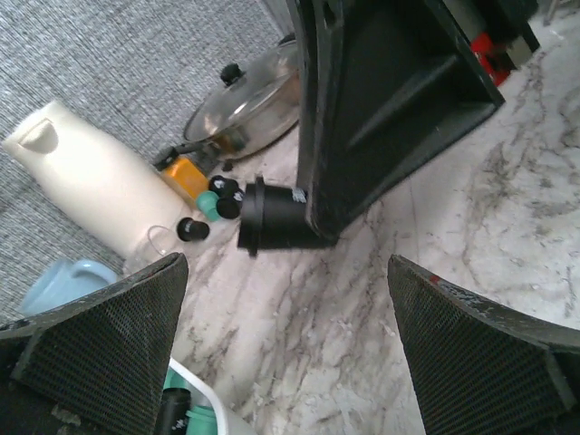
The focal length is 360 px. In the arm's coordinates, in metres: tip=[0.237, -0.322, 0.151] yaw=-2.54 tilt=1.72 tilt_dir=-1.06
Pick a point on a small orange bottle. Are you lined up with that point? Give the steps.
Small orange bottle: at (176, 168)
Where the gripper would land if lowered vertically: (274, 261)
Error right in the image ~ -0.231 m
Error up in the image ~ 0.349 m
Image right, in the arm's axes = (cos(yaw), sin(yaw)) = (cos(-2.54), sin(-2.54)) = (-0.824, -0.566)
Image up, in the arm's axes = (-sin(yaw), cos(yaw)) = (0.566, -0.824)
Move = error right * image right + error up * image up = -0.231 * (-0.824, -0.566) + 0.349 * (0.566, -0.824) = (0.388, -0.157) m
Goal = tip + move = (0.237, -0.322) + (0.388, -0.157) = (0.625, -0.479) m
Length of the move = sqrt(0.388**2 + (-0.157)**2) = 0.419 m
Lined up (within 0.02 m)? 0.419 >= 0.02, so no
